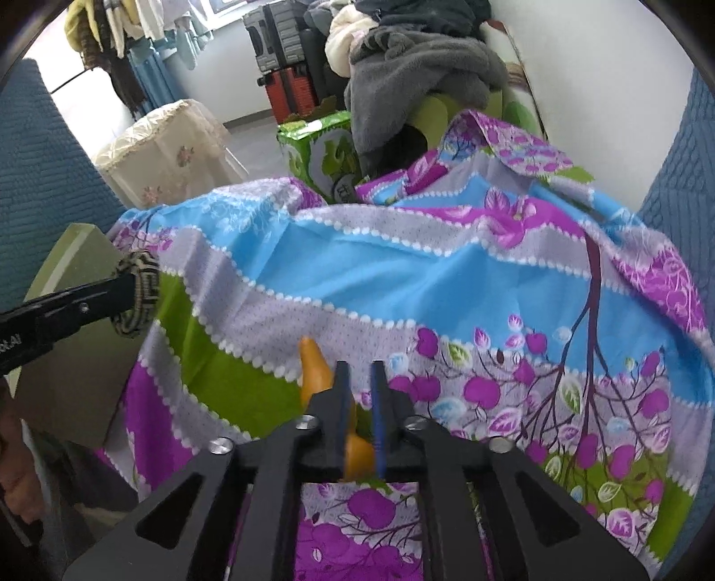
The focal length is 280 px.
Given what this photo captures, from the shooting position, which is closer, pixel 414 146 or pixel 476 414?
pixel 476 414

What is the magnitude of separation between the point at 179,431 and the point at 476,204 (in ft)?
1.281

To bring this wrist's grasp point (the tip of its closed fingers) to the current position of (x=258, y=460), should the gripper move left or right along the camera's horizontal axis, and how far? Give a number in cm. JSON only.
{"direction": "left", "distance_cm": 2.9}

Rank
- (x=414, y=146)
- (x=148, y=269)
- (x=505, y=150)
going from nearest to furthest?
(x=148, y=269)
(x=505, y=150)
(x=414, y=146)

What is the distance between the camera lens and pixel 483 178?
31.2 cm

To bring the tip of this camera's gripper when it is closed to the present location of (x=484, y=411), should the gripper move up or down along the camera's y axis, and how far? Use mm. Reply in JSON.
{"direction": "down", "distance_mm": 31}

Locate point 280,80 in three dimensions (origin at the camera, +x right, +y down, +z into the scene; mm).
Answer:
(-383, -1126, 1046)

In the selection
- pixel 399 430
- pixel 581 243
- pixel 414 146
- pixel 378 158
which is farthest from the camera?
pixel 378 158

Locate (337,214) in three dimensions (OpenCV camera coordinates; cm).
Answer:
(-1.6, -7.6, 24.0)

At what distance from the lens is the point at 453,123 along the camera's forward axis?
38.3cm

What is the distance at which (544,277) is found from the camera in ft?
0.557

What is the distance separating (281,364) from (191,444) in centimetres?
8.6

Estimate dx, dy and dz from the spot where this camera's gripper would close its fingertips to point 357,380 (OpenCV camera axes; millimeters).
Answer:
(0, 13, 31)

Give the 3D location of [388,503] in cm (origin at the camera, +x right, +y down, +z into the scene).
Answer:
(1.8, 11.3, 12.0)

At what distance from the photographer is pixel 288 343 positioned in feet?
0.593

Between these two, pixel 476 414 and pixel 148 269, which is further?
pixel 476 414

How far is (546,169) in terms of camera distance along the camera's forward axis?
26.5cm

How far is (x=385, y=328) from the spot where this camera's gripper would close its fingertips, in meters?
0.052

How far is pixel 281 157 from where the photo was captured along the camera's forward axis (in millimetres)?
1249

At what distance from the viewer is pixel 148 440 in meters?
0.129

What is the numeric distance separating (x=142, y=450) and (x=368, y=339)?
178 mm

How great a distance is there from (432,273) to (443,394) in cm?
8.4

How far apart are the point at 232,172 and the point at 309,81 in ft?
2.737

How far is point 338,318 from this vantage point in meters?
0.185

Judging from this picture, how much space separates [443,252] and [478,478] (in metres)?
0.171

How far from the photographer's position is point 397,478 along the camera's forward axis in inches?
2.65

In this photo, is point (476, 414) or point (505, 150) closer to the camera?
point (476, 414)
